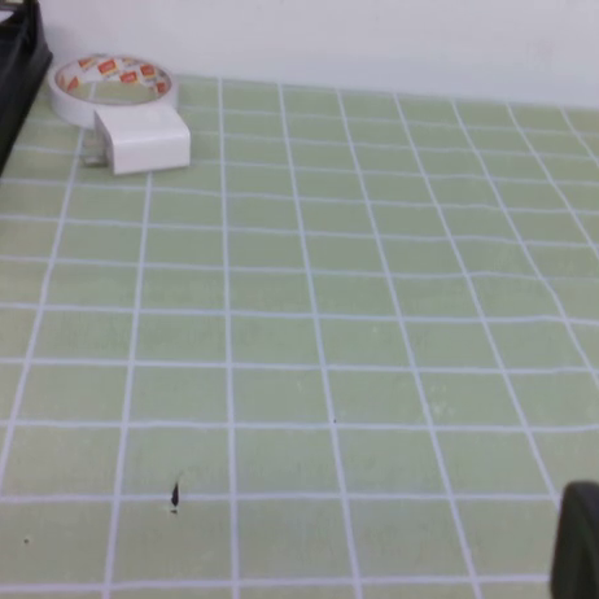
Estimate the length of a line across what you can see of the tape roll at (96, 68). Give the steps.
True size ~ 9.4 cm
Opposite edges: (50, 101), (167, 72)
Size in the image = sqrt((167 - 50)**2 + (101 - 72)**2) = 121 px
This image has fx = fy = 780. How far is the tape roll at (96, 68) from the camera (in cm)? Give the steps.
Distance = focal length * true size / size in the image = 780 * 9.4 / 121 = 60.6 cm
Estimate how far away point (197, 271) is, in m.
0.460
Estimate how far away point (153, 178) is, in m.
0.528
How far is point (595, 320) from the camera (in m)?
0.480
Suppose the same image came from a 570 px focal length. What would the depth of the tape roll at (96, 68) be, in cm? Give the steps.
Distance = focal length * true size / size in the image = 570 * 9.4 / 121 = 44.3 cm
